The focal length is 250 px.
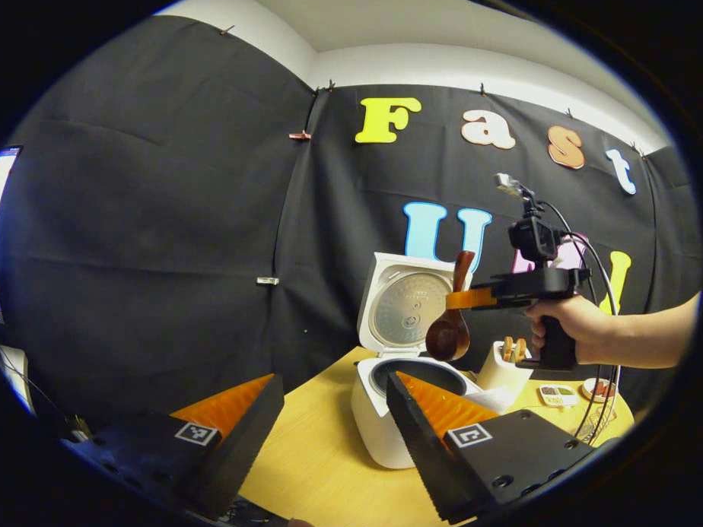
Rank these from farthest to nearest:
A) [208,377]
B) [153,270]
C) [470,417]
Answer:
[208,377] > [153,270] > [470,417]

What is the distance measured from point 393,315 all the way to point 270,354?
0.776 m

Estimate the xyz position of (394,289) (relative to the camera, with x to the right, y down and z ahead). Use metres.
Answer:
(0.087, 0.059, 0.485)

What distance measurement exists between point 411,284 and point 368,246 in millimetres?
472

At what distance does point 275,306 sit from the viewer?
1.008 meters

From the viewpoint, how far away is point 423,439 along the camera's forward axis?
72mm

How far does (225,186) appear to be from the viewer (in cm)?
72.5

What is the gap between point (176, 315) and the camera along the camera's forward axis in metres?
0.611

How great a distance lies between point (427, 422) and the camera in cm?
8.3

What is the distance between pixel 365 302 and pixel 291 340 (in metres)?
0.664

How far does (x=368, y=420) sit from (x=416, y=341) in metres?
0.250

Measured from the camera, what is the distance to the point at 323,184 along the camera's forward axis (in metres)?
0.985

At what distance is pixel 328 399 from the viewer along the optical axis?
510mm

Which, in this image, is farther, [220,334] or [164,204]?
[220,334]

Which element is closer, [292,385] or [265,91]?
[265,91]

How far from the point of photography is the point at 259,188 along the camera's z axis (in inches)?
34.28

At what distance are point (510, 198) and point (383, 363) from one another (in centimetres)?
82.1

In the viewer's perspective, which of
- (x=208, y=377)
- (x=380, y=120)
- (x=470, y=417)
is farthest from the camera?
(x=380, y=120)

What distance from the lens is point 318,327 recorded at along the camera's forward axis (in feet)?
3.298

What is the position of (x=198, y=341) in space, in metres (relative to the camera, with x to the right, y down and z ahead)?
(-0.528, 0.311, 0.692)

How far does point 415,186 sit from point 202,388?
122.6 cm

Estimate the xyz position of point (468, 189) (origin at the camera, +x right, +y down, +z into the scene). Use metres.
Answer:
(0.457, -0.322, 0.830)

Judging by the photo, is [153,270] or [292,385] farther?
[292,385]
